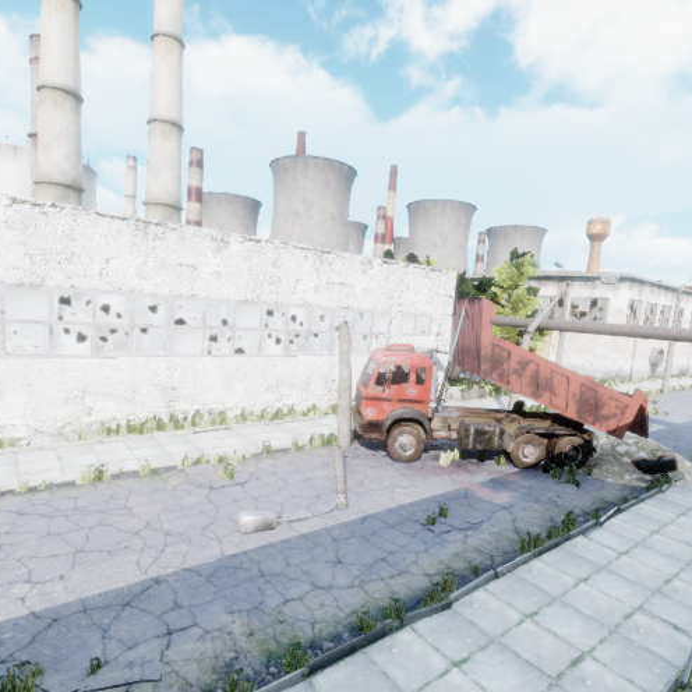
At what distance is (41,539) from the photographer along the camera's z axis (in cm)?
912

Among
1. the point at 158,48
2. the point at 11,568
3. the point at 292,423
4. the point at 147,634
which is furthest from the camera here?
the point at 158,48

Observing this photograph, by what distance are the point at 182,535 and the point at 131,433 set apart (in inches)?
321

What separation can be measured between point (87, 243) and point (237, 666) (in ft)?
48.4

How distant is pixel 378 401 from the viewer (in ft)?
49.3

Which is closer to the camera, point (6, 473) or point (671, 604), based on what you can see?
point (671, 604)

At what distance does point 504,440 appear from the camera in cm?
1593

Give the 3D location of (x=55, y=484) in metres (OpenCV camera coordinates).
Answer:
(-7.68, 3.68, 11.72)

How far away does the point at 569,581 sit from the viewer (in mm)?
8963

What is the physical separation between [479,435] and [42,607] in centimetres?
1244

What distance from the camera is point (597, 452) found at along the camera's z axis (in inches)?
671

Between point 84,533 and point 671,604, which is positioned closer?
point 671,604

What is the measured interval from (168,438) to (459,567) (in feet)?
37.3

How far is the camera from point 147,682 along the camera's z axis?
231 inches

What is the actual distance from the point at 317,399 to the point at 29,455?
12220 millimetres

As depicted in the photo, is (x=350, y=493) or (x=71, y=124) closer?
(x=350, y=493)

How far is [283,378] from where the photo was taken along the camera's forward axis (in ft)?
69.9

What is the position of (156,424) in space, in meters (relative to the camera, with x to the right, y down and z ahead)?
(-7.20, 3.03, 16.97)

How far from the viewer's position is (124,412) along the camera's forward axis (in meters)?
17.2

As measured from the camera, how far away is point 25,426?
1534cm

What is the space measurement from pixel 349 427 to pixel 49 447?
9.91 metres

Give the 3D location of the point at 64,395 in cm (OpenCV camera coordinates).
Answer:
(-1004, 179, 1594)

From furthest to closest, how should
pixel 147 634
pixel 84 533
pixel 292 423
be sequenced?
1. pixel 292 423
2. pixel 84 533
3. pixel 147 634
